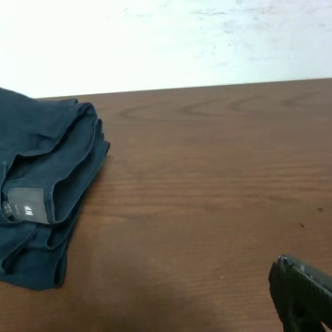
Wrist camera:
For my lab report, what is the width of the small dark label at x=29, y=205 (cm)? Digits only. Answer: 3
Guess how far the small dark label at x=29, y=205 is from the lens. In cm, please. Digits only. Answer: 24
